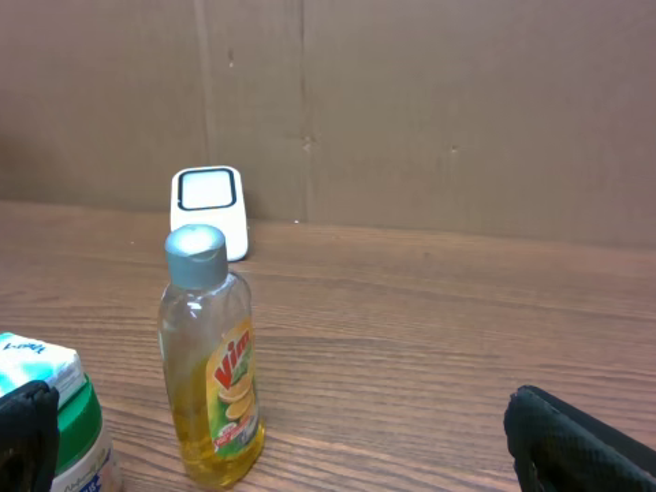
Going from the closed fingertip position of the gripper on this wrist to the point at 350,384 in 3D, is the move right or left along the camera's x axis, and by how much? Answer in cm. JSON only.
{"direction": "right", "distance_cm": 2.5}

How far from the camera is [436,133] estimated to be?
0.57 m

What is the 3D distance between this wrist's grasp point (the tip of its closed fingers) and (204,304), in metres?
0.15

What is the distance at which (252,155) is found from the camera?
2.064 feet

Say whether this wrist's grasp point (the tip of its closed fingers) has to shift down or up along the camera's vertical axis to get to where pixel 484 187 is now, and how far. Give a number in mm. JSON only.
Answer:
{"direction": "up", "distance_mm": 109}

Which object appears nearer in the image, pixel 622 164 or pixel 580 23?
pixel 580 23

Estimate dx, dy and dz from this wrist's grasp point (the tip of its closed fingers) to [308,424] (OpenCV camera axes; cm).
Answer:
(-0.7, 9.4, 22.5)

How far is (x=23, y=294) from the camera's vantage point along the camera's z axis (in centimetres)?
46.9

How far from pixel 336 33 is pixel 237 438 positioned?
47.1cm

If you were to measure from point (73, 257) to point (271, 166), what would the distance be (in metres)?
0.29

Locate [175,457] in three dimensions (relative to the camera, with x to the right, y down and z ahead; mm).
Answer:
(-103, 143, 291)

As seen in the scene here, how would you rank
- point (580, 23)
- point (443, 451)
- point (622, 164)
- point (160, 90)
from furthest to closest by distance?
point (160, 90), point (622, 164), point (580, 23), point (443, 451)

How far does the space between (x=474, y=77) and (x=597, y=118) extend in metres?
0.15

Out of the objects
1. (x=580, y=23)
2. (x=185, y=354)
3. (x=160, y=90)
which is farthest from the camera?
(x=160, y=90)

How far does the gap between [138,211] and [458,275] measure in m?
0.50

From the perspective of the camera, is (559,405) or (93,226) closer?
(559,405)

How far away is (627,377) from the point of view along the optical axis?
370mm

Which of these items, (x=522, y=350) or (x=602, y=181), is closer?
(x=522, y=350)

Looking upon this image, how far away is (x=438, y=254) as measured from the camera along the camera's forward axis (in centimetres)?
56.4

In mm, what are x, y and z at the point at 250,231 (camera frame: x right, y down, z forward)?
(-111, -20, 626)

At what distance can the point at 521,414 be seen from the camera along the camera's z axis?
3.66 inches

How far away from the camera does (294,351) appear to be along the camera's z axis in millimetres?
392

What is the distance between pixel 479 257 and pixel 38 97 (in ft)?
2.27

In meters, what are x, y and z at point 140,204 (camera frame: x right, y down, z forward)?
(-0.308, -0.068, 0.703)

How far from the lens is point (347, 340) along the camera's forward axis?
0.41m

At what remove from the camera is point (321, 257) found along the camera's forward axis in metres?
0.56

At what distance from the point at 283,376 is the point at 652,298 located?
1.276 ft
